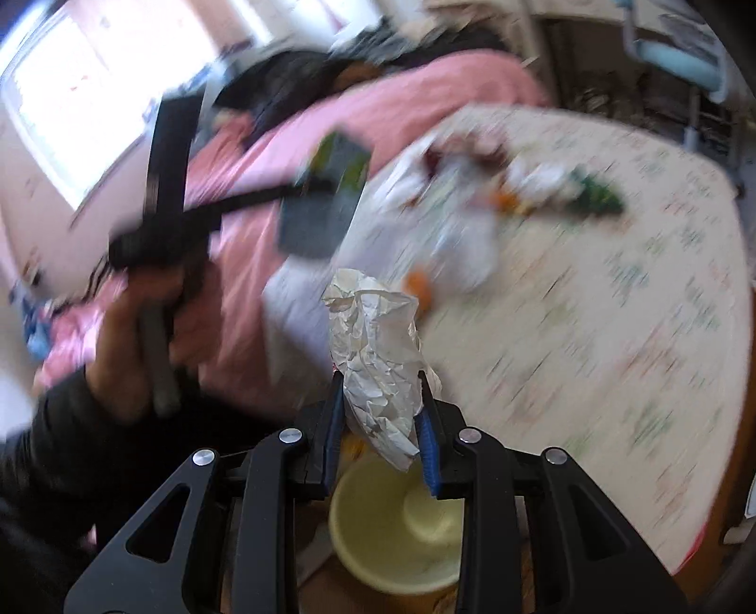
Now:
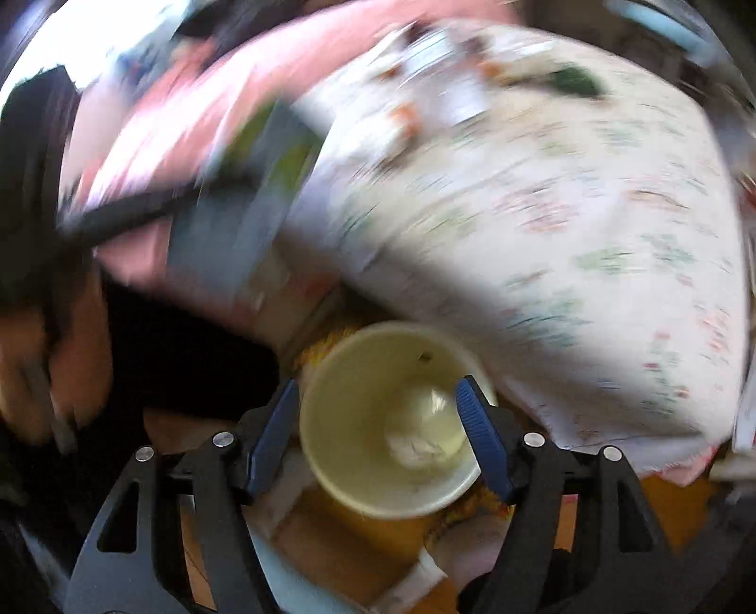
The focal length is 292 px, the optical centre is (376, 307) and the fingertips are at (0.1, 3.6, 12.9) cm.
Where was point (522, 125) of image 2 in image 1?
[530, 284]
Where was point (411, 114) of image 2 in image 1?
[424, 282]
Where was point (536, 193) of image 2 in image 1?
[527, 378]
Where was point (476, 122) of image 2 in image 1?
[485, 285]
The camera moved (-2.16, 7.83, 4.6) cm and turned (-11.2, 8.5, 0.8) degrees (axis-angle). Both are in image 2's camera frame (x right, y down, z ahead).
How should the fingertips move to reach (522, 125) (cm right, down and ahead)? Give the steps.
Match in image 1: (530, 284)
Lens distortion: too large to triangulate
Depth by eye ≈ 17.3 cm
Right of the camera ≈ 11.3 cm
Down from the camera ≈ -14.1 cm
Offset = (right, down, depth) − fingertips = (11.3, -14.1, 17.3) − (0.1, 3.6, 12.9) = (11.2, -17.7, 4.4) cm
Between the fingers? no
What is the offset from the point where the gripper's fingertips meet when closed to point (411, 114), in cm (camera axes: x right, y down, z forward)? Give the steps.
Match in image 1: (424, 282)
Lens distortion: too large to triangulate
Depth by eye ≈ 20.5 cm
Right of the camera ≈ 3.0 cm
Down from the camera ≈ -16.1 cm
Offset = (right, down, depth) − fingertips = (3.0, -16.1, 20.5) − (0.1, 3.6, 12.9) = (2.9, -19.7, 7.6) cm
Between the fingers? no
